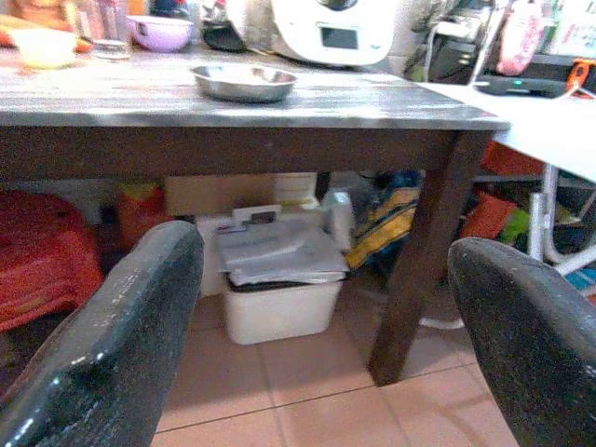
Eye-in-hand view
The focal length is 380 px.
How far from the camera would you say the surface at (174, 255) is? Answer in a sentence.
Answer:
Along the camera's viewing axis, the surface at (174, 255) is 0.080 meters out.
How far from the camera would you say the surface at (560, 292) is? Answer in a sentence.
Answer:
Along the camera's viewing axis, the surface at (560, 292) is 0.068 meters out.
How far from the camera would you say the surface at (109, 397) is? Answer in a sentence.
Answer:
Along the camera's viewing axis, the surface at (109, 397) is 0.057 meters out.
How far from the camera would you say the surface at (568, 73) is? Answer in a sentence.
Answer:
Along the camera's viewing axis, the surface at (568, 73) is 1.002 meters out.
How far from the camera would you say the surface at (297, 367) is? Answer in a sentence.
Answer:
Along the camera's viewing axis, the surface at (297, 367) is 0.997 meters out.
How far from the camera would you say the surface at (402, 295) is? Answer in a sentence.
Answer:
Along the camera's viewing axis, the surface at (402, 295) is 0.825 meters out.
